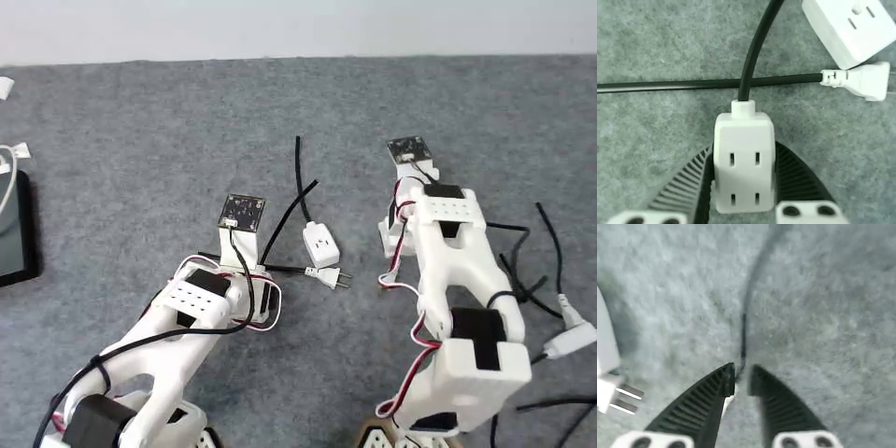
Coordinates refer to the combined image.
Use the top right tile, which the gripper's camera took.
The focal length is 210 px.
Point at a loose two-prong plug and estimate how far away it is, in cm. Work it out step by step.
Location: (861, 82)
Endpoints: (821, 81), (888, 81)
Size in the image = 888 - 821 = 67 px
Actual size ≈ 3.9 cm
Depth = focal length × actual size / size in the image = 210 × 3.9 / 67 = 12.2 cm
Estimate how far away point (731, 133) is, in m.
0.100
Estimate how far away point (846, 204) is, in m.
0.143
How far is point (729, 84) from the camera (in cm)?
12.5
